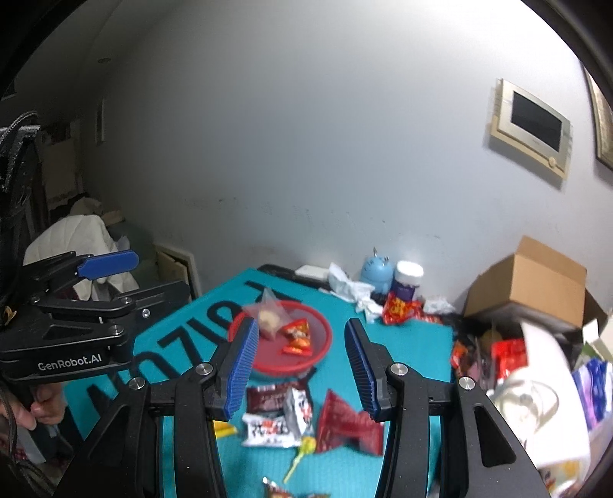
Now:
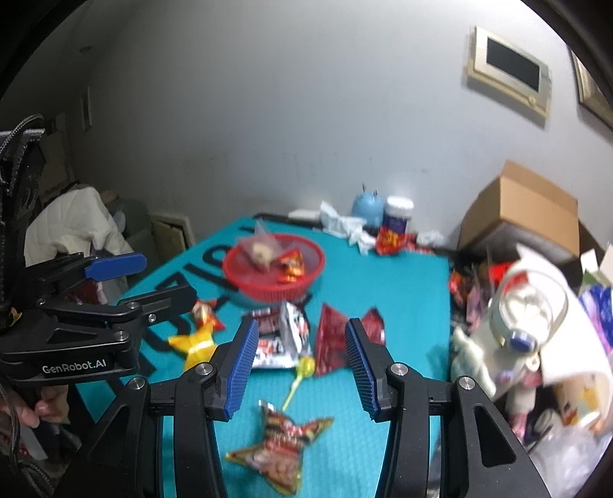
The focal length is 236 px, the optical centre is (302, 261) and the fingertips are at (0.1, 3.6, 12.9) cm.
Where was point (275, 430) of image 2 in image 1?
out of view
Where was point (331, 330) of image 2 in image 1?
[333, 416]
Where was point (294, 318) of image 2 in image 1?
[299, 403]
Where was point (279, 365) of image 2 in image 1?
[283, 445]
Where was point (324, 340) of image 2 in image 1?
[327, 423]
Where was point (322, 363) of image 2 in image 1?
[323, 443]
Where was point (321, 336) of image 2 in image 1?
[323, 419]
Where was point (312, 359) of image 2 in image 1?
[314, 439]
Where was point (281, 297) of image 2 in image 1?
[286, 375]
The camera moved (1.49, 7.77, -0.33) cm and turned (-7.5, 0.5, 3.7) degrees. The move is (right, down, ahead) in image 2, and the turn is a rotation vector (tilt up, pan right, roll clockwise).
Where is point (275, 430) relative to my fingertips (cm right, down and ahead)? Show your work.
Match in image 1: out of view, so can't triangulate
Depth ≈ 17.9 cm
Right of the camera ≈ -2.5 cm
Down from the camera ≈ 15.9 cm
Offset = (right, down, depth) − fingertips = (-2.5, 15.9, 17.9) − (0.1, 3.6, 12.9) = (-2.6, 12.3, 5.0) cm
Would closing now pinch that exact spot? no
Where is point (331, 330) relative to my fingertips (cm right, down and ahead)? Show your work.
Match in image 1: (333, 416)
Lens distortion: too large to triangulate
Depth ≈ 28.8 cm
Right of the camera ≈ 3.7 cm
Down from the camera ≈ 8.8 cm
Offset = (right, down, depth) − fingertips = (3.7, 8.8, 28.8) − (0.1, 3.6, 12.9) = (3.6, 5.2, 15.9) cm
Would closing now pinch that exact spot? no
